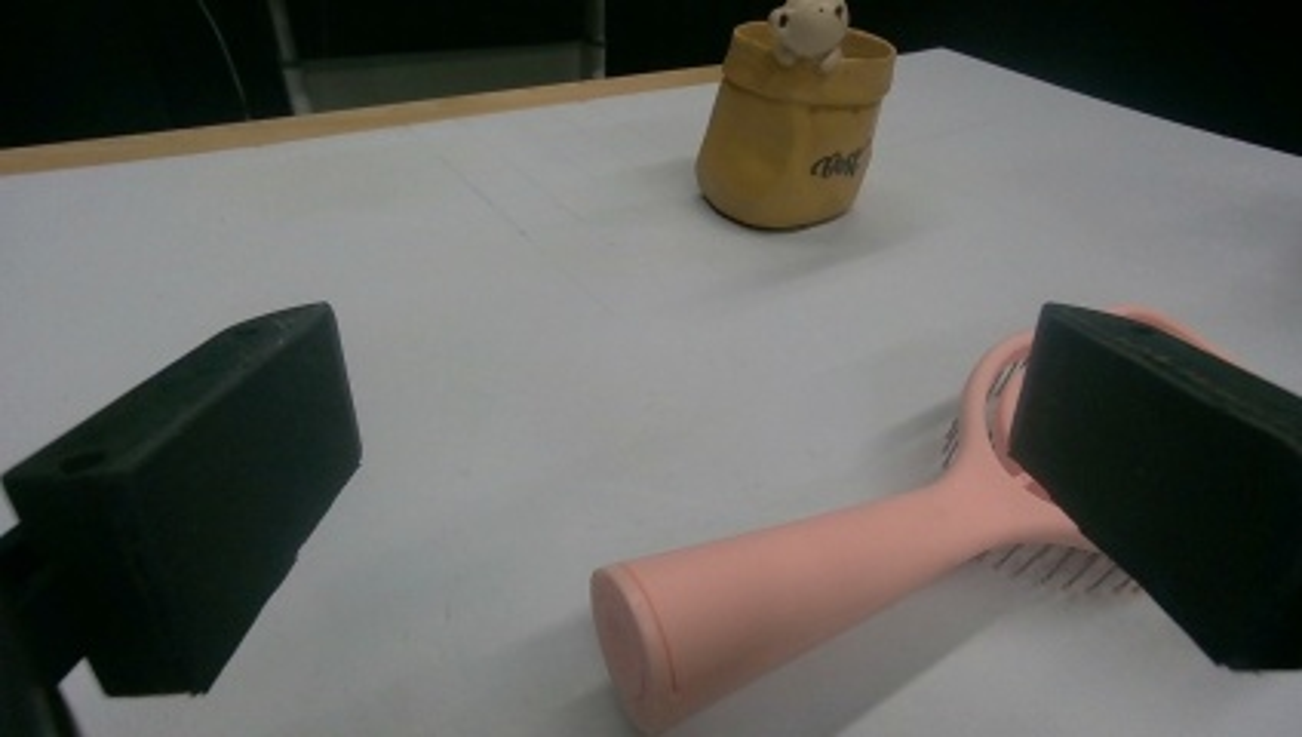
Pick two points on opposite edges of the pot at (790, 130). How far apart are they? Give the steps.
True size: about 7.3 cm
Edges: (719, 92), (872, 135)
Size in pixels = sqrt((872 - 719)^2 + (135 - 92)^2) = 159 px
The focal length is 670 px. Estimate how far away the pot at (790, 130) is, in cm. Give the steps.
Distance from the camera = focal length * true size / size in pixels = 670 * 7.3 / 159 = 30.8 cm
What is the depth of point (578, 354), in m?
0.233
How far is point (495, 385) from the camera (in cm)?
21.7
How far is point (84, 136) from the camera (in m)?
1.351
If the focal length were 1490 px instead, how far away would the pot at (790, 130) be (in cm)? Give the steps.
Distance from the camera = focal length * true size / size in pixels = 1490 * 7.3 / 159 = 68.4 cm
